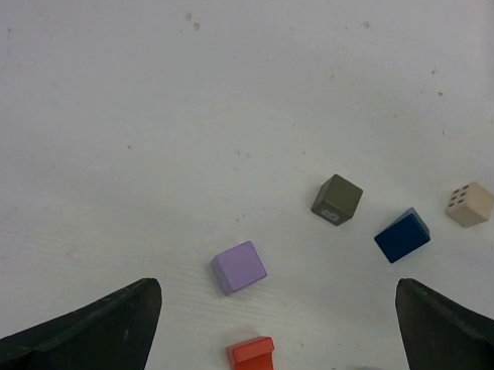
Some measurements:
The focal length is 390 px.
Prompt: the blue block, width
Response: The breadth of the blue block is about 3.0 centimetres.

Prompt: From this photo, how wide is the dark olive cube located at column 340, row 196?
Response: The estimated width of the dark olive cube located at column 340, row 196 is 3.4 centimetres.

Prompt: Determine whether the beige cube located at column 472, row 203 is narrower than 8 centimetres. True or false?
Response: true

Prompt: Guess the length of the blue block.
Response: The real-world length of the blue block comes to approximately 4.3 centimetres.

Prompt: Report the depth value at the purple cube located at column 236, row 266.
Response: In camera coordinates, the purple cube located at column 236, row 266 has a depth of 28.2 centimetres.

